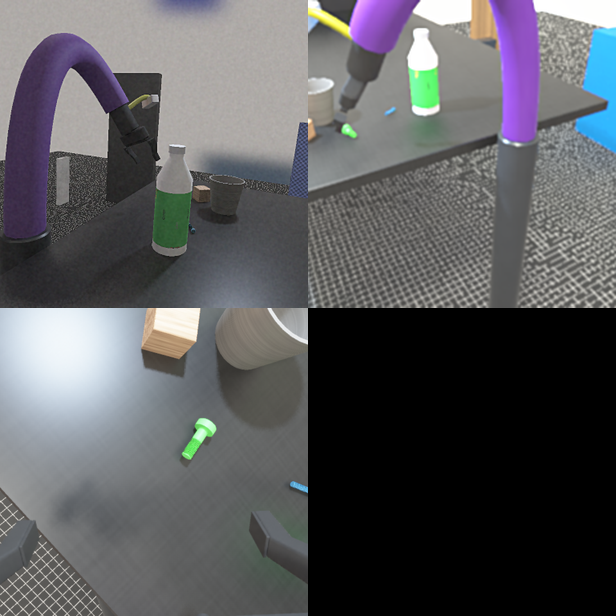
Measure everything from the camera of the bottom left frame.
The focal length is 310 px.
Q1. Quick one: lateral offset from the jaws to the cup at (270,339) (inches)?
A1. right 4.0

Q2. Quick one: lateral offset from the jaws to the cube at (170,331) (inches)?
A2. right 1.0

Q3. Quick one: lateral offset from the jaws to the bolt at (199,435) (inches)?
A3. right 2.1

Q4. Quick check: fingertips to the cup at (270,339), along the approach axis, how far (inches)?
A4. 5.0

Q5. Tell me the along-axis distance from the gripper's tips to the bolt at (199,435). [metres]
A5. 0.132

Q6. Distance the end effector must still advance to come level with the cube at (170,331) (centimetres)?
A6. 14.3

